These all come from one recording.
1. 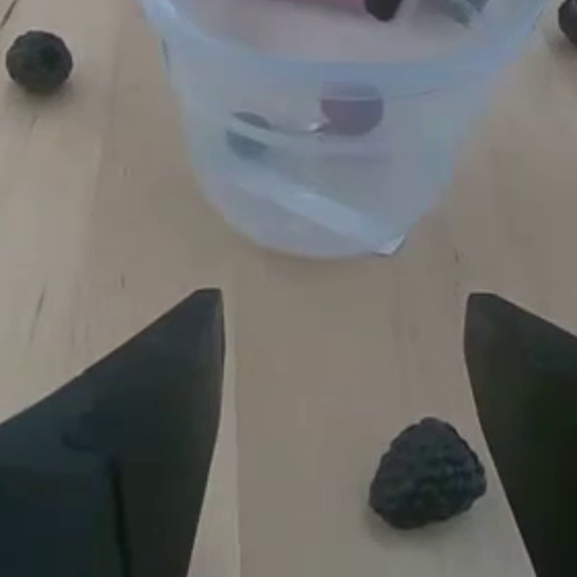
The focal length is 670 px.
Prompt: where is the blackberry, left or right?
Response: Right

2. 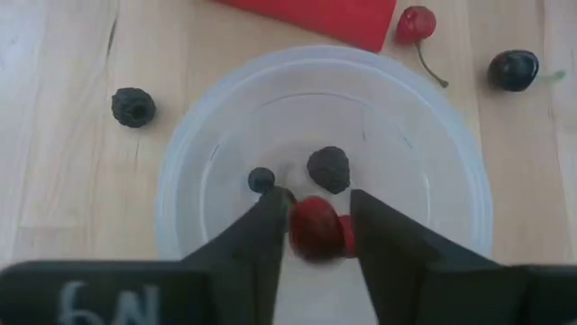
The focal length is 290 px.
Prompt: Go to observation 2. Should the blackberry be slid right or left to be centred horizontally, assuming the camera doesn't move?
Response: Right

